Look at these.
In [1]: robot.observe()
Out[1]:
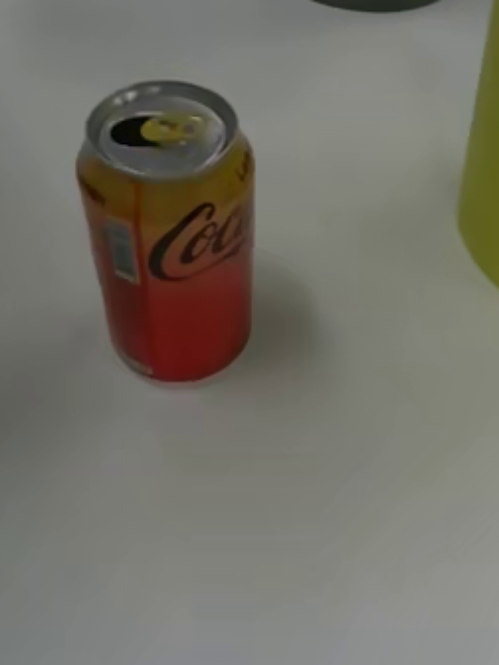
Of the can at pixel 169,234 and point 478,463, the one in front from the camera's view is the can at pixel 169,234.
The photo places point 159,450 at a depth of 33.4 cm.
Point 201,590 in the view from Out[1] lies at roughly 29.7 cm from the camera.
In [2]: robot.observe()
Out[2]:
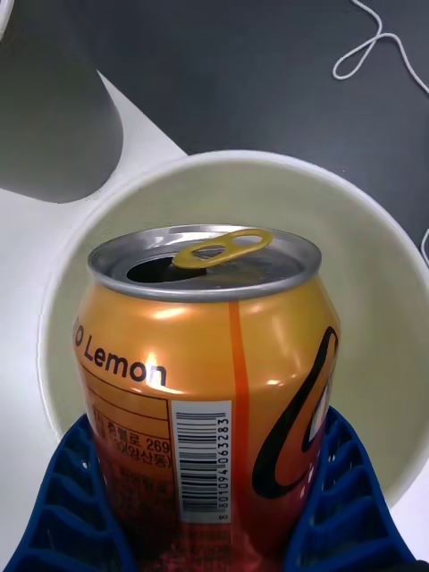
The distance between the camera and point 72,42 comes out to 29.6 cm.
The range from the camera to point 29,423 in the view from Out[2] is 43.8 cm.
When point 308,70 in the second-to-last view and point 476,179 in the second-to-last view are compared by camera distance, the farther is point 308,70 in the second-to-last view.
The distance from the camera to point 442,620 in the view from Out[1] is 29.2 cm.
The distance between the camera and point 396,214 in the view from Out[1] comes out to 42.9 cm.
